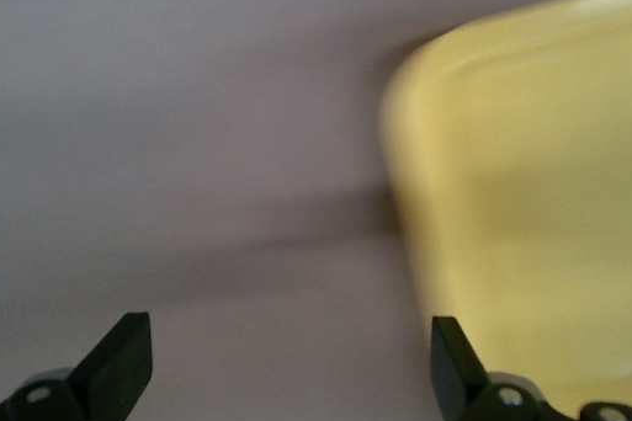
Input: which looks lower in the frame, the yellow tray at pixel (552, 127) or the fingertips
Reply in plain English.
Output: The fingertips are lower in the frame.
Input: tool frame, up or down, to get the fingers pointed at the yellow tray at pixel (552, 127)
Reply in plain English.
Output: In the tool frame, the vertical direction toward the yellow tray at pixel (552, 127) is up.
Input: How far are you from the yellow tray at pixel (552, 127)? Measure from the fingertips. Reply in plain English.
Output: Right now, the yellow tray at pixel (552, 127) is 15.4 cm from the gripper tips.
